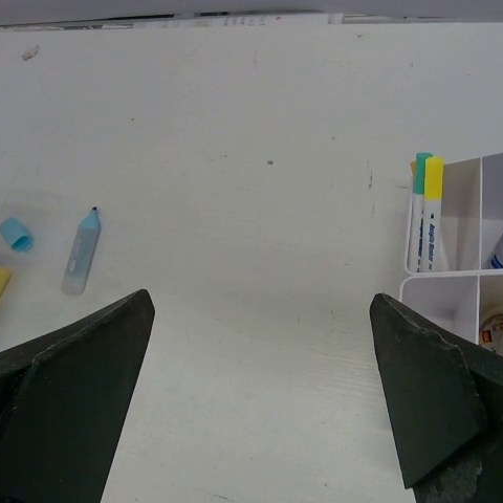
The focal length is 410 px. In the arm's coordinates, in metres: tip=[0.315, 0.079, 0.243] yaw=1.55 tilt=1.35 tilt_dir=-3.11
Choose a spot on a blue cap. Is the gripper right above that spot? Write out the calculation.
Blue cap: pixel (13, 231)
Where the gripper would land: (328, 393)
Gap right in the picture ≈ -0.356 m
Gap up in the picture ≈ 0.184 m
Picture right, in the arm's axes = (cos(yaw), sin(yaw)) = (cos(1.55), sin(1.55)) = (0.021, 1.000)
Picture up, in the arm's axes = (-sin(yaw), cos(yaw)) = (-1.000, 0.021)
Move = gap right × picture right + gap up × picture up = -0.356 × (0.021, 1.000) + 0.184 × (-1.000, 0.021) = (-0.191, -0.352) m
New position = tip + move = (0.315, 0.079) + (-0.191, -0.352) = (0.124, -0.273) m
Length of the move = √((-0.191)² + (-0.352)²) = 0.400 m
Lined up (within 0.02 m)? 0.400 ≥ 0.02, so no
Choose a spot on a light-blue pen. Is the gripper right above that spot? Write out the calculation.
Light-blue pen: pixel (85, 241)
Where the gripper would land: (328, 393)
Gap right in the picture ≈ -0.258 m
Gap up in the picture ≈ 0.163 m
Picture right, in the arm's axes = (cos(yaw), sin(yaw)) = (cos(1.55), sin(1.55)) = (0.021, 1.000)
Picture up, in the arm's axes = (-sin(yaw), cos(yaw)) = (-1.000, 0.021)
Move = gap right × picture right + gap up × picture up = -0.258 × (0.021, 1.000) + 0.163 × (-1.000, 0.021) = (-0.168, -0.255) m
New position = tip + move = (0.315, 0.079) + (-0.168, -0.255) = (0.147, -0.176) m
Length of the move = √((-0.168)² + (-0.255)²) = 0.305 m
Lined up (within 0.02 m)? 0.305 ≥ 0.02, so no
